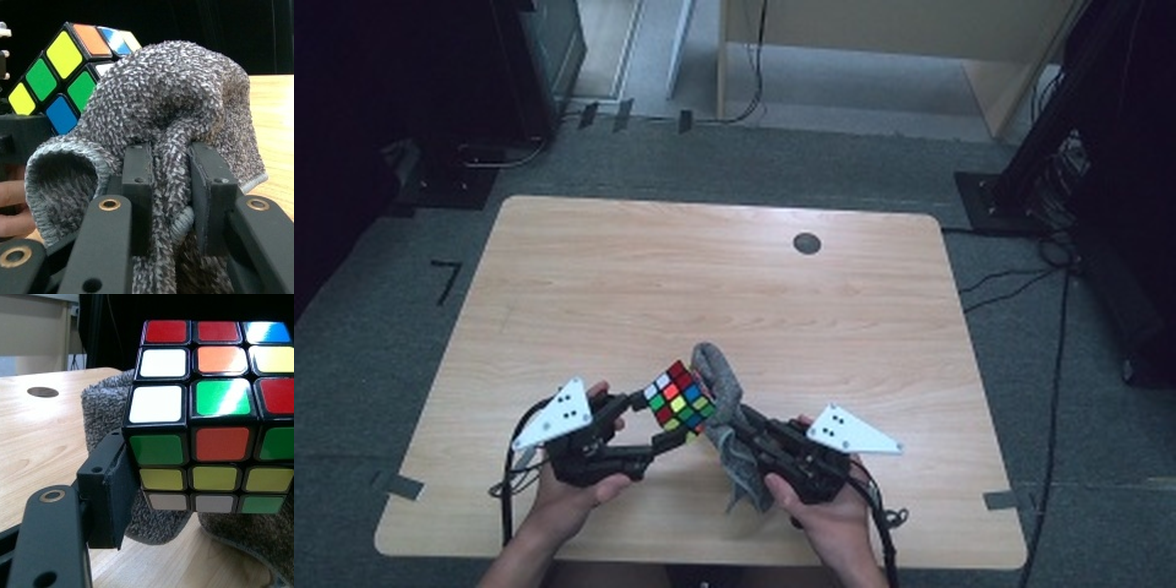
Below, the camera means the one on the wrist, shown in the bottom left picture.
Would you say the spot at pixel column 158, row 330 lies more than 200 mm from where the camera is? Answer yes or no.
No

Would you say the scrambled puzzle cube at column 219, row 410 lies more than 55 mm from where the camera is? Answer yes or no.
Yes

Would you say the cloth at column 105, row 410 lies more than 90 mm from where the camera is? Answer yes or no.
Yes

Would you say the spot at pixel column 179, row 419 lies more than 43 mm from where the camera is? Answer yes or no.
Yes

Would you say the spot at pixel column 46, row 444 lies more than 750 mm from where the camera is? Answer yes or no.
No

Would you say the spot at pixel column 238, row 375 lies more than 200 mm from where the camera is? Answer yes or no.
No

